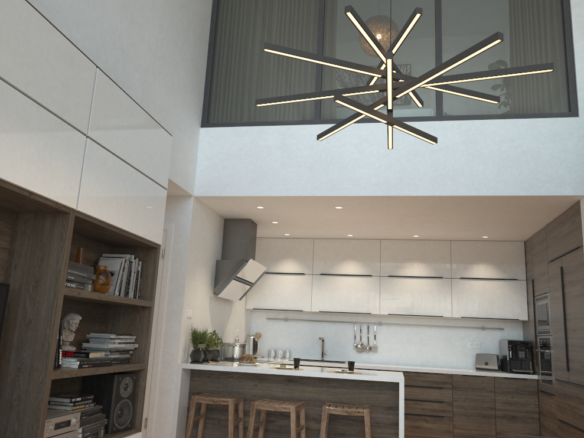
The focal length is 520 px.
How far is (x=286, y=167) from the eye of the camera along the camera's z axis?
4.91m

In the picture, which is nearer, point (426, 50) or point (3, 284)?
point (3, 284)

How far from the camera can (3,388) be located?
2432mm

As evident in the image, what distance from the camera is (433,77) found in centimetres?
192

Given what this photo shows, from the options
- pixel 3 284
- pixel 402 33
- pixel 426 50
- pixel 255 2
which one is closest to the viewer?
pixel 402 33

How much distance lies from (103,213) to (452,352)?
5.06 m

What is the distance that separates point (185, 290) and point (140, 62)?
6.70 feet

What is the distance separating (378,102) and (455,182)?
2645 millimetres

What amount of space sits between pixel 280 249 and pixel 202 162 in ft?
7.12

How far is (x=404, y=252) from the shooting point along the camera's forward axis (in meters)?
6.59

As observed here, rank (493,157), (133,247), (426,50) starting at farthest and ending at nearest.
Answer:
(426,50), (493,157), (133,247)

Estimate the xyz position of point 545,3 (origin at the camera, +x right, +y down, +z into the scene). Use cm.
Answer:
(235, -200, 485)

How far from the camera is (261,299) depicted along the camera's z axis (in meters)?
6.79

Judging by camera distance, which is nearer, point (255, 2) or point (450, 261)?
point (255, 2)

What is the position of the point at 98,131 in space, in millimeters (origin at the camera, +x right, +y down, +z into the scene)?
(-1025, -461, 2773)

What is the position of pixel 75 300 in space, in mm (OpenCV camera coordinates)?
(-1245, 468, 3017)

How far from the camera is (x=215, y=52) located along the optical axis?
539 centimetres

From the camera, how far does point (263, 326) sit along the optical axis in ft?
23.1

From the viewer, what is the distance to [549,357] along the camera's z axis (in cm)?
609

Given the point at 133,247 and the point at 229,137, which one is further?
the point at 229,137

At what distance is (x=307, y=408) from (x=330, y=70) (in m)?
3.16

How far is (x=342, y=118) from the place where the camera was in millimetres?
4939

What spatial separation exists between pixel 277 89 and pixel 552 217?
2.99 meters
